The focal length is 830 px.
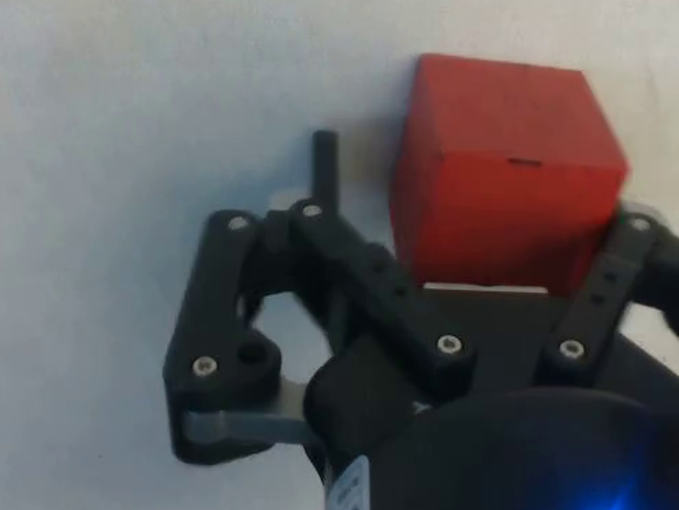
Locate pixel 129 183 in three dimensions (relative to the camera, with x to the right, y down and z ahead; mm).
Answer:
(-65, -22, 261)

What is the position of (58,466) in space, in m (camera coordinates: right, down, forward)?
(-0.118, 0.089, 0.351)

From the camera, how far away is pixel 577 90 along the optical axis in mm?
231

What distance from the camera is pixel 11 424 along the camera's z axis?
0.332 meters

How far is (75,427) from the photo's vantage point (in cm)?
33.5

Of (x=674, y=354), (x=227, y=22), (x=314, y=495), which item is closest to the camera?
(x=227, y=22)

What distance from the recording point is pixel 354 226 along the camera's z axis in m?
0.274

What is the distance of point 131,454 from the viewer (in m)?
0.349

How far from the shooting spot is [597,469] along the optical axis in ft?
0.363

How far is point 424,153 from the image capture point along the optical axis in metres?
0.217

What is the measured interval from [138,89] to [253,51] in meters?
0.035

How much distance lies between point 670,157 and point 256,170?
0.428ft

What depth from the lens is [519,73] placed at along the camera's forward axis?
23.5cm

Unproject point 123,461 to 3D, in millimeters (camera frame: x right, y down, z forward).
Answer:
(-91, 87, 351)

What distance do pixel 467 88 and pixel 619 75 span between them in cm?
5.2

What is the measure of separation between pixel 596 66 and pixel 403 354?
138mm

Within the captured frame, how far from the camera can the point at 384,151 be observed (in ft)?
0.844

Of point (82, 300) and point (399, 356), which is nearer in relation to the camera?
point (399, 356)

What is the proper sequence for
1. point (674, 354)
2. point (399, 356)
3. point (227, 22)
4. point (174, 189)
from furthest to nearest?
1. point (674, 354)
2. point (174, 189)
3. point (227, 22)
4. point (399, 356)

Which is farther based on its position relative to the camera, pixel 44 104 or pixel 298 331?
pixel 298 331

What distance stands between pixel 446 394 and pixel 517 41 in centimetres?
13.4

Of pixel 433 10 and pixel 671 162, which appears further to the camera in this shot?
pixel 671 162

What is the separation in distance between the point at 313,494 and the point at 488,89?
0.219 m
